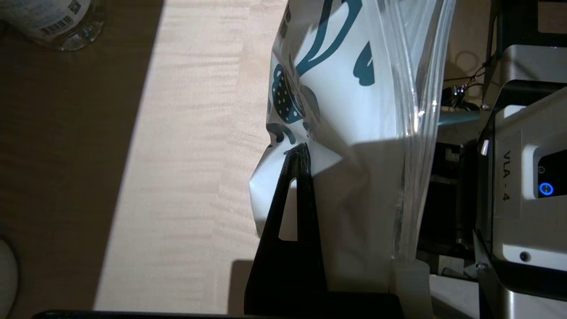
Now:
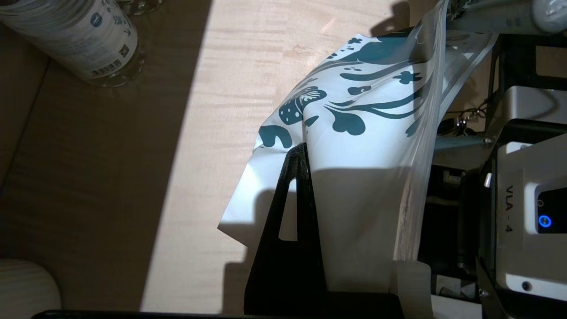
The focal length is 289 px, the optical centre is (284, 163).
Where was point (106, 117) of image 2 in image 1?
[65, 82]
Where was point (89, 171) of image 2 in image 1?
[47, 138]
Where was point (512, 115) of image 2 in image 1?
[510, 77]
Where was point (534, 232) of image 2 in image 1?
[532, 197]
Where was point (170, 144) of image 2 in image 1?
[131, 107]
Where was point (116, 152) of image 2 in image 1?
[76, 118]
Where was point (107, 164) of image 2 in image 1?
[66, 130]
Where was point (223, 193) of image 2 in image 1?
[187, 157]
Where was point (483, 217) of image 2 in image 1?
[480, 188]
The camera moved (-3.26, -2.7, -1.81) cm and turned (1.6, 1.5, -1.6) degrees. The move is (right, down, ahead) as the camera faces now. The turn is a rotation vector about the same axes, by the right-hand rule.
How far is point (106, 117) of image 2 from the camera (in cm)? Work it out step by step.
Match in image 1: (65, 82)
Lens distortion: small
Corrected for the turn = (65, 82) rotated by (-1.6, -1.5, 1.6) degrees = (57, 83)
Disparity in x = 57 - 106 = -49 px
Pixels from centre = 57 - 284 = -227 px
Depth = (focal length * move right - pixels from centre * move ahead) / disparity = (289 * (-3.26) - (-227) * (-1.81)) / (-49) = (-942.14 - 410.87) / (-49) = -1353.01 / (-49) = 27.6 cm
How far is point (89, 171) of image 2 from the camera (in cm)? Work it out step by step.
Match in image 1: (47, 138)
Lens distortion: small
Corrected for the turn = (47, 138) rotated by (-1.6, -1.5, 1.6) degrees = (35, 139)
Disparity in x = 35 - 89 = -54 px
Pixels from centre = 35 - 284 = -249 px
Depth = (focal length * move right - pixels from centre * move ahead) / disparity = (289 * (-3.26) - (-249) * (-1.81)) / (-54) = (-942.14 - 450.69) / (-54) = -1392.83 / (-54) = 25.8 cm
